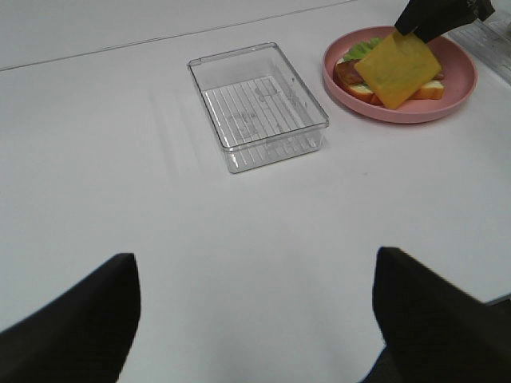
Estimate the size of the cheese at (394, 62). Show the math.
True size ≈ 7.8 cm
Endpoints: (379, 44), (417, 89)
Size in the image = sqrt((417 - 379)^2 + (89 - 44)^2) = 59 px
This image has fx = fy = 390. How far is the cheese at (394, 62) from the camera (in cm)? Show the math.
Distance from the camera = focal length * true size / size in the image = 390 * 7.8 / 59 = 51.6 cm
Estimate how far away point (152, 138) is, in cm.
52.2
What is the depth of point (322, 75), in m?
0.603
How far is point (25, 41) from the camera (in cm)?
69.3
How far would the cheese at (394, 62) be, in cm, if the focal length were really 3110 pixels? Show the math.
Distance from the camera = focal length * true size / size in the image = 3110 * 7.8 / 59 = 411.2 cm
